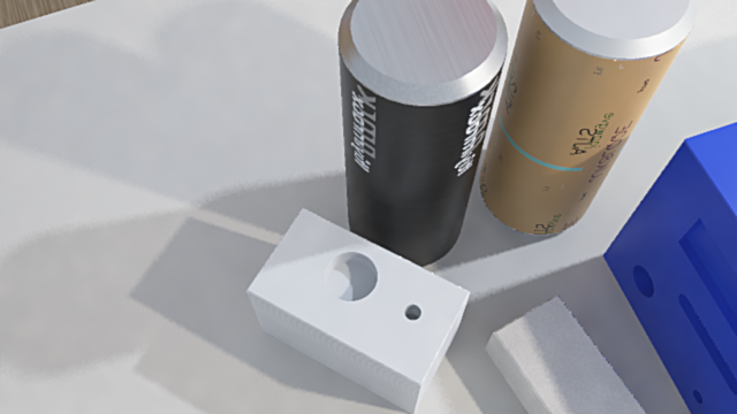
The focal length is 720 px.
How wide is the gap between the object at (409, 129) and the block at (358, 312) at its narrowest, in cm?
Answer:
1.0 cm
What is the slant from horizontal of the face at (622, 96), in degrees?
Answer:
90 deg
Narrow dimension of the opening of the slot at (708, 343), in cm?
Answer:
0.7 cm
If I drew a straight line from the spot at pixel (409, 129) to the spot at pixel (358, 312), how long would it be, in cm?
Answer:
7.8 cm
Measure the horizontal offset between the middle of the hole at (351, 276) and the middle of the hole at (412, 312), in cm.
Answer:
2.7 cm
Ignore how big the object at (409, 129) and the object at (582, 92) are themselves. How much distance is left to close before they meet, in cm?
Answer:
1.1 cm
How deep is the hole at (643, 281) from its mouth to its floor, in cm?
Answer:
0.7 cm
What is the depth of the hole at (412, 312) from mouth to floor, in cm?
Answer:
1.1 cm
